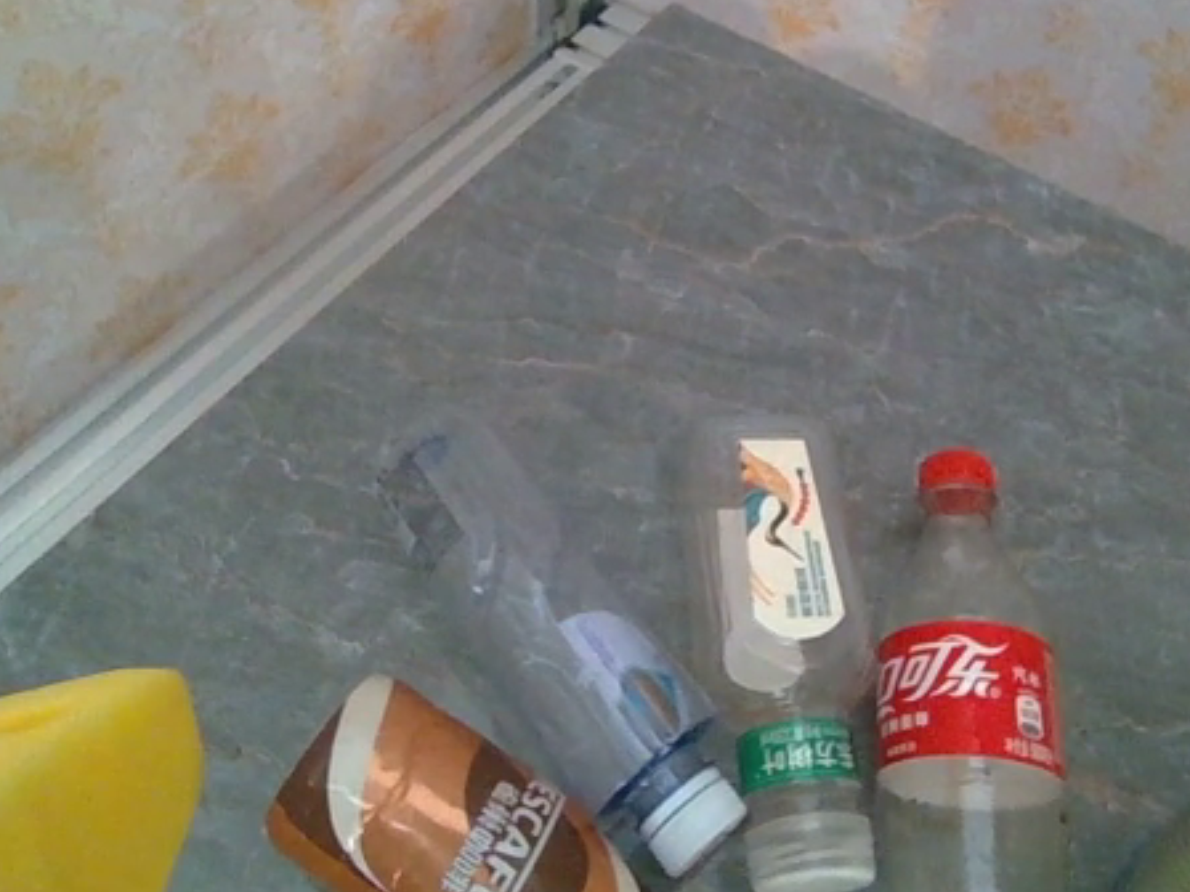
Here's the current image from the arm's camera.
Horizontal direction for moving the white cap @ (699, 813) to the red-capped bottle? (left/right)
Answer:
Right
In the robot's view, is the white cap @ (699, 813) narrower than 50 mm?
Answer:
Yep
